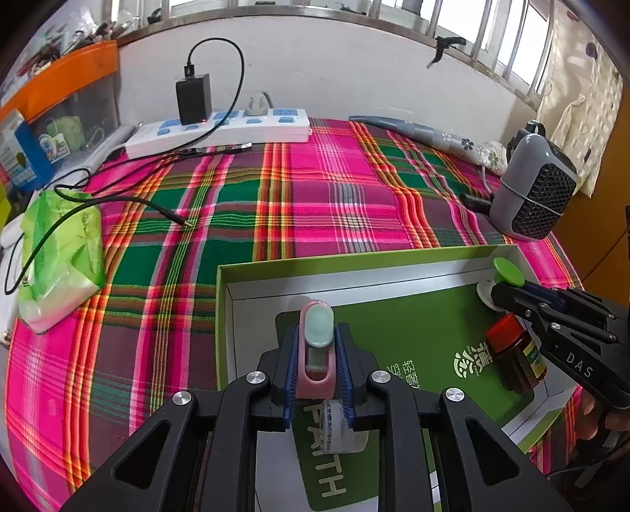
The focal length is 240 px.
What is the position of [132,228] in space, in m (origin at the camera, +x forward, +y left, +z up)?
(0.167, 0.159, 0.035)

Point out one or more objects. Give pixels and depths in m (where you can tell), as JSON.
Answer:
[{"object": "white power strip", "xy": [221, 130], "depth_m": 0.245}, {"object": "shallow green-rimmed box", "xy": [354, 262], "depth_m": 0.134}, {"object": "green tissue pack", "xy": [59, 252]}, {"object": "pink holder", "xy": [316, 370], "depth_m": 0.103}, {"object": "red cap", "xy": [505, 332], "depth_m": 0.122}, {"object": "white round roll", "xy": [338, 427], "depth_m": 0.085}]

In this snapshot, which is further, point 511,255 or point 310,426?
point 511,255

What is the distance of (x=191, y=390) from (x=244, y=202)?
0.149 meters

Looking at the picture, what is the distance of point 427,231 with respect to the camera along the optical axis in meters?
0.204

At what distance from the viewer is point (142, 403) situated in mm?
96

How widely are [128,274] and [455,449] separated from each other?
0.205 meters

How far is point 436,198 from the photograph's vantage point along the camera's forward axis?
22.8cm

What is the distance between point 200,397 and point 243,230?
131mm

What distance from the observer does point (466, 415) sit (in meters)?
0.051

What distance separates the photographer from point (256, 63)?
0.334m

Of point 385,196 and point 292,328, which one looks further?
point 385,196

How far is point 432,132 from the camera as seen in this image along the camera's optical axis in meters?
0.317

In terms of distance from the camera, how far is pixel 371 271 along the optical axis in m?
0.143

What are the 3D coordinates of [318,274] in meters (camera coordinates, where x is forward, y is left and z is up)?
(0.136, -0.002, -0.004)

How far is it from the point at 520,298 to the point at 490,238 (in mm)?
117

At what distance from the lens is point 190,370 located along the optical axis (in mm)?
114

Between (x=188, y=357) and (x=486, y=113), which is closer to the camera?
(x=188, y=357)
